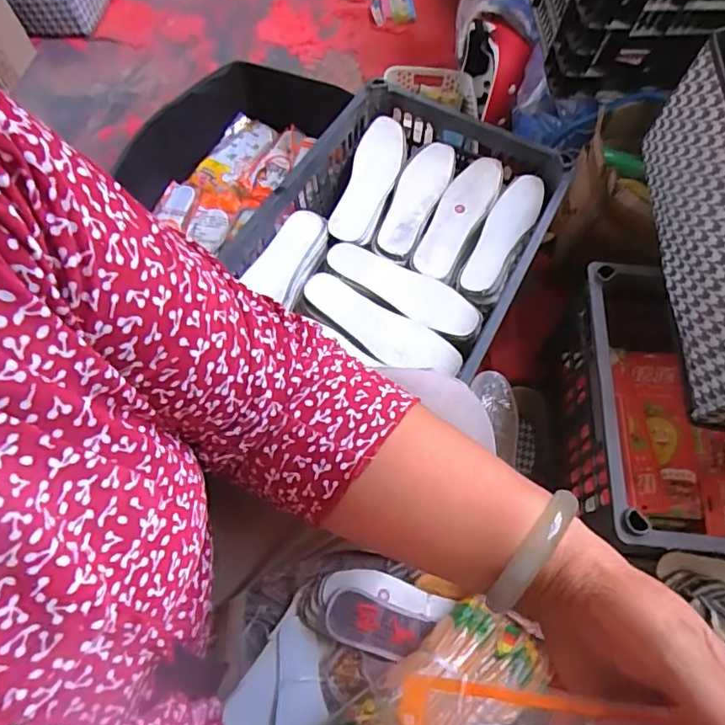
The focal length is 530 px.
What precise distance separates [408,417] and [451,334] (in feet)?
1.275

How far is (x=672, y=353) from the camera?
809 millimetres

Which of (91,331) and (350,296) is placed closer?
(91,331)

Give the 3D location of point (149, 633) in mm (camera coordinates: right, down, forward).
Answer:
(-94, 120, 256)

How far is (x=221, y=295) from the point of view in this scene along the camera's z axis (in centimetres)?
27.5

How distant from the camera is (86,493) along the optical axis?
221 mm

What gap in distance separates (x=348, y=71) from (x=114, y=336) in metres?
1.255

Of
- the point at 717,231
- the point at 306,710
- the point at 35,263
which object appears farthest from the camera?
the point at 306,710

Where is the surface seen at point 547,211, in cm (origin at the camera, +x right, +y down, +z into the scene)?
(25.0, -20.4, 68.9)

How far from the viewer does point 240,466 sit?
33.8cm

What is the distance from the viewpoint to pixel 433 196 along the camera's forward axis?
785 millimetres

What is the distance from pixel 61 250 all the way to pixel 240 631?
679 mm

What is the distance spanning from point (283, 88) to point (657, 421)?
867mm

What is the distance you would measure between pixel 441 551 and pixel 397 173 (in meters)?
0.639

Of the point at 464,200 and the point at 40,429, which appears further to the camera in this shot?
the point at 464,200

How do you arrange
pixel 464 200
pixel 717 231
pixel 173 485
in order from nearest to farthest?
1. pixel 173 485
2. pixel 717 231
3. pixel 464 200

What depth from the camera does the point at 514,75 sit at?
3.353 feet

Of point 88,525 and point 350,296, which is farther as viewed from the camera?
point 350,296

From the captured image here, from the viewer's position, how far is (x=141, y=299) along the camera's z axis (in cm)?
22.7

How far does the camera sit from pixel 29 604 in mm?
202

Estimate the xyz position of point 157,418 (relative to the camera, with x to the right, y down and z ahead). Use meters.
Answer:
(-0.101, 0.026, 0.275)

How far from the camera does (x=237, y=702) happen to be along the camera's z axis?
2.294 ft

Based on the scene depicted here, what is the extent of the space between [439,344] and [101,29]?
1.296m
